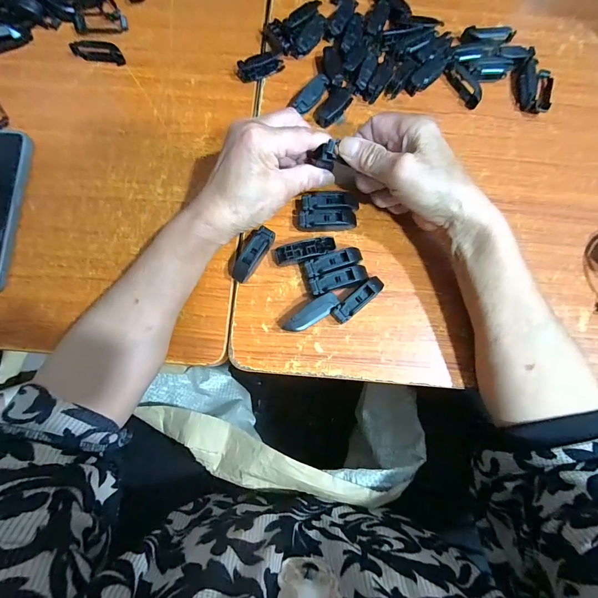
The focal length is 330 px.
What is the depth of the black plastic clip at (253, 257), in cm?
31.3
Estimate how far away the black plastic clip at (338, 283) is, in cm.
31.1
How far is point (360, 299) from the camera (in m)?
0.30
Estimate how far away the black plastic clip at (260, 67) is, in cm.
35.7
